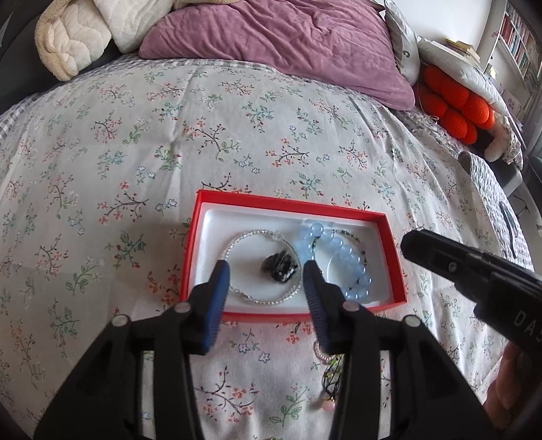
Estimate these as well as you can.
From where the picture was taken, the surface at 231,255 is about 162 mm away.
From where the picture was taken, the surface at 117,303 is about 138 mm away.
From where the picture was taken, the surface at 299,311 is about 152 mm away.
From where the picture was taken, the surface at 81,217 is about 165 mm away.
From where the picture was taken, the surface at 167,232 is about 189 mm away.
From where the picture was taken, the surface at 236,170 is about 246 mm away.
